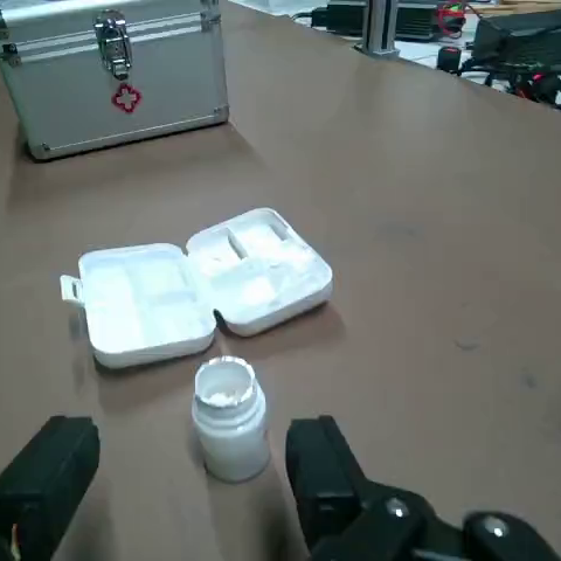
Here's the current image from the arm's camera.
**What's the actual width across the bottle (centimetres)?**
3.0 cm

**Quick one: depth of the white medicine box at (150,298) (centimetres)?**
29.9 cm

